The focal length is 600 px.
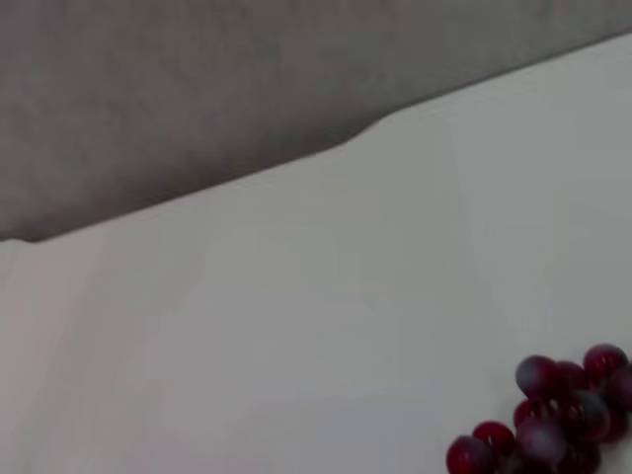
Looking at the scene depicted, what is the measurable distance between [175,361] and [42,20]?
0.958 feet

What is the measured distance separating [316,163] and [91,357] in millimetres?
241

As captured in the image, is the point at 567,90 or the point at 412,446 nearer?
the point at 412,446

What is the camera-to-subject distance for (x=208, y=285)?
45.8cm

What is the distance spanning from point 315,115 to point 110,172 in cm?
21.1

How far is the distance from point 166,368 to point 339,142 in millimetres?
265

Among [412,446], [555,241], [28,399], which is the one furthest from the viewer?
[28,399]

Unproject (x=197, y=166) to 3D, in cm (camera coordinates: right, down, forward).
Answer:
(-12.1, -7.0, 58.1)

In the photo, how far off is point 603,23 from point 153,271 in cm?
41.4

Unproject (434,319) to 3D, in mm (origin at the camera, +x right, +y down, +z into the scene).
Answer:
(65, 48, 351)

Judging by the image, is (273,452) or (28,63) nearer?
(273,452)

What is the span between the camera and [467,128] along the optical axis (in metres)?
0.471

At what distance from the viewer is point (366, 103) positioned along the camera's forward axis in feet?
1.743

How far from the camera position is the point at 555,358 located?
303mm

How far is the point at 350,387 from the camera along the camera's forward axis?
1.113ft

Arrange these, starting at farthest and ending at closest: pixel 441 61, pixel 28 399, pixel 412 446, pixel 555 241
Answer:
pixel 441 61 > pixel 28 399 > pixel 555 241 > pixel 412 446

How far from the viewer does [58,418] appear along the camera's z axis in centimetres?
41.4

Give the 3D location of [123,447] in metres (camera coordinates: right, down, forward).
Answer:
(-0.122, 0.129, 0.371)

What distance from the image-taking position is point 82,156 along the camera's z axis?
572 millimetres

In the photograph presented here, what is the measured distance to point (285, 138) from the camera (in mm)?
558

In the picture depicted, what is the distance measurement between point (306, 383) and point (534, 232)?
0.167m

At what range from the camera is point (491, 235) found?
0.382m
